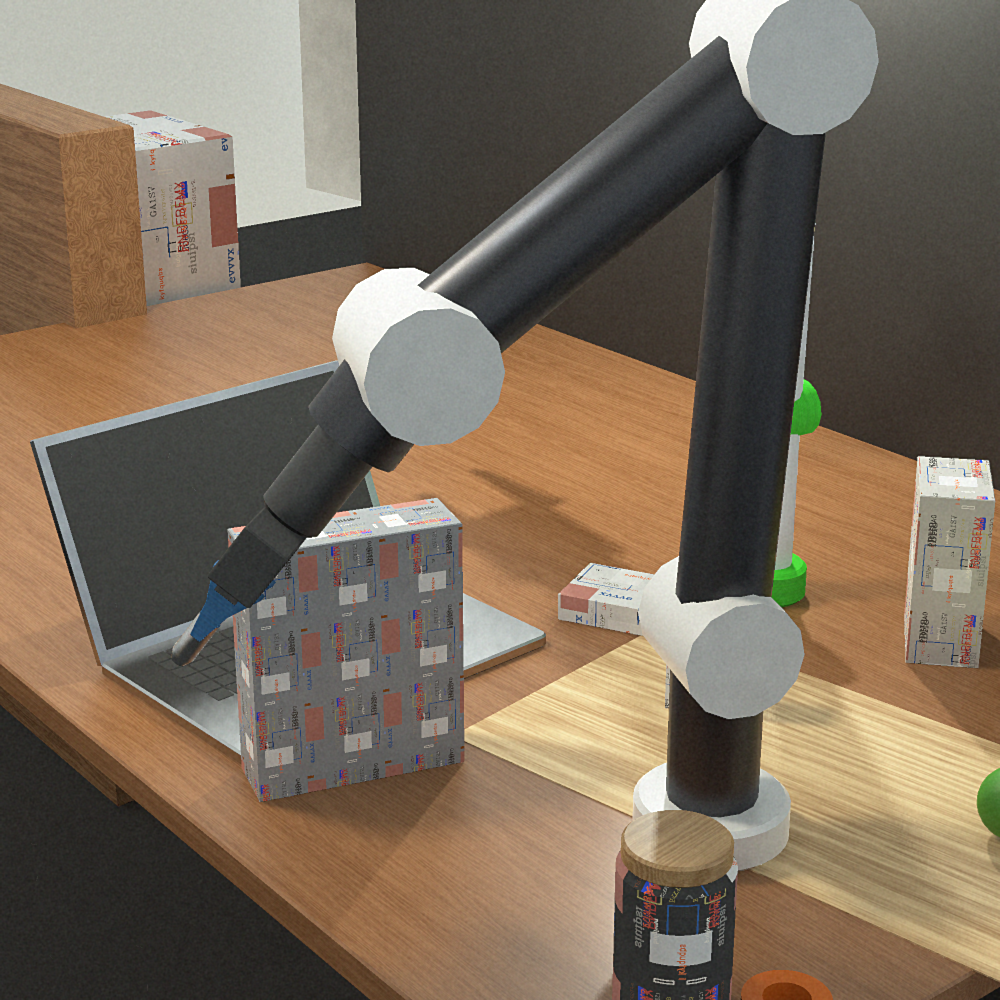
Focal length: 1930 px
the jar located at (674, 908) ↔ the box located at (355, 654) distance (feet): 1.3
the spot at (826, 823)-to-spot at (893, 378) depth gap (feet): 2.4
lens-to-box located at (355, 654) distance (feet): 4.9
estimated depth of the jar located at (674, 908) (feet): 3.9
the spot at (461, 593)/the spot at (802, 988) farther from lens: spot at (461, 593)
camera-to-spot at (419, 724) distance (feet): 5.1
